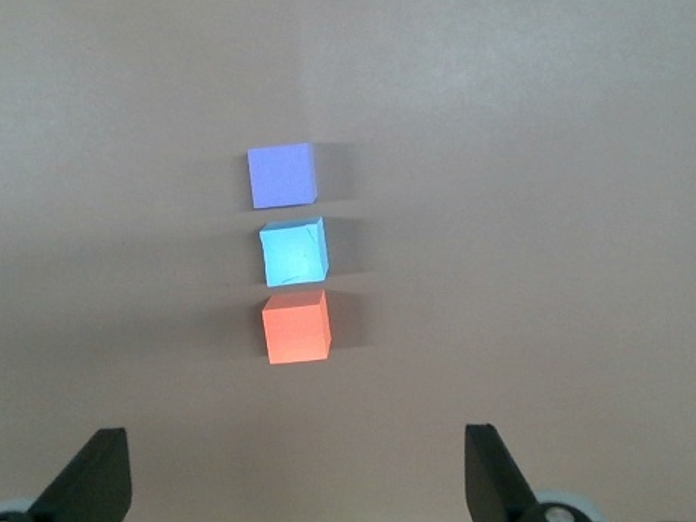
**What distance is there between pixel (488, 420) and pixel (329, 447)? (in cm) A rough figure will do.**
19 centimeters.

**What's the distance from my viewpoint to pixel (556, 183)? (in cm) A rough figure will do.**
62 centimeters.

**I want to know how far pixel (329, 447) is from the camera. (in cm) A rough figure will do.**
70 centimeters.

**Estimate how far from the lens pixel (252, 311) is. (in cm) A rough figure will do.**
67 centimeters.

